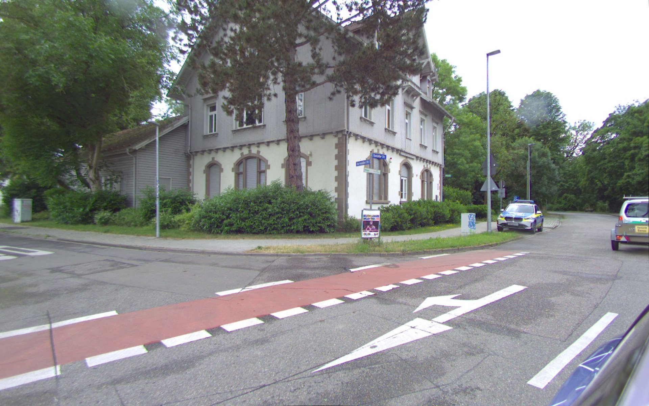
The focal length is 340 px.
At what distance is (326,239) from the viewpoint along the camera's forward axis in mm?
12884

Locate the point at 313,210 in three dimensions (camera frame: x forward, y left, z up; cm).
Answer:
(1362, 29, -44)

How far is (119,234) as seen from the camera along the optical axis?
14.8 metres

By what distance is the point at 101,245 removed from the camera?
12.1 metres

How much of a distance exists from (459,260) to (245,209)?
819cm

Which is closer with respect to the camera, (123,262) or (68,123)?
(123,262)

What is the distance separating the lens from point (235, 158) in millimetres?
20896

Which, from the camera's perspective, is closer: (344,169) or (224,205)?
(224,205)

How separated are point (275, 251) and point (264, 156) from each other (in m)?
10.3

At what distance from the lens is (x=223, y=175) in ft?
70.7

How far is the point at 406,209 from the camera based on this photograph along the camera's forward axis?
59.3 ft

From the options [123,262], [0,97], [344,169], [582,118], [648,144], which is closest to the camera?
[123,262]

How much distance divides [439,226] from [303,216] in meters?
9.71

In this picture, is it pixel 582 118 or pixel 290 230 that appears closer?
pixel 290 230

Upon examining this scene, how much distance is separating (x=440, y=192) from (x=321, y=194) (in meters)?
17.5

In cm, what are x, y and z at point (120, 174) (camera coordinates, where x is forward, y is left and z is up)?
(2236, 1329, 157)

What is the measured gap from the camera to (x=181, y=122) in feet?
75.8

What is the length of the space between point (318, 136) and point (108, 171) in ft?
52.2

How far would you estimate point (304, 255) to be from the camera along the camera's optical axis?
32.1ft

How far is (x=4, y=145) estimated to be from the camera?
20311 millimetres

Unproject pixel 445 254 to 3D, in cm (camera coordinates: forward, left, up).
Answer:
(1002, -374, -158)

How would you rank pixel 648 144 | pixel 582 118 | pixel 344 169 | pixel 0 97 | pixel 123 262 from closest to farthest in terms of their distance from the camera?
pixel 123 262 → pixel 344 169 → pixel 0 97 → pixel 648 144 → pixel 582 118

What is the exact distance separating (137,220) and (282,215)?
804 centimetres
